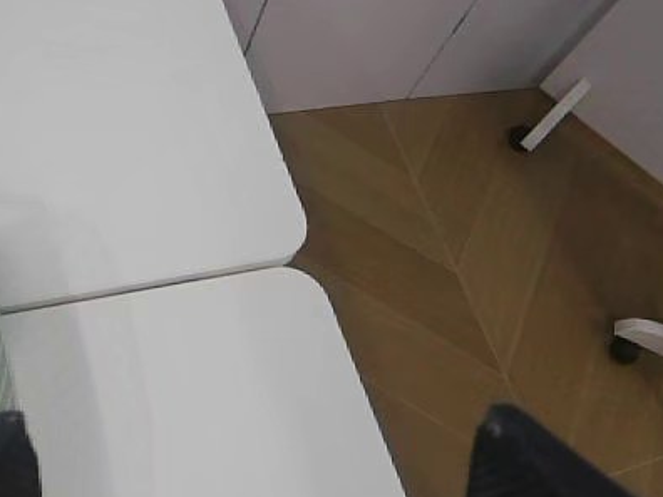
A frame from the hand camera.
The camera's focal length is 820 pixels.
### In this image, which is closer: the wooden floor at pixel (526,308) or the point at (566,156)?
The wooden floor at pixel (526,308).

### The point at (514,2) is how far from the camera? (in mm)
Around 1426 millimeters.

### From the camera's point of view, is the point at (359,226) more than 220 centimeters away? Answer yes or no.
No.

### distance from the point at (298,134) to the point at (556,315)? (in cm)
Around 55.3 centimeters.

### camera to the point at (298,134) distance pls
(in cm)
Around 147.2 centimeters.

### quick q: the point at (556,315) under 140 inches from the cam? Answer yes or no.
Yes.

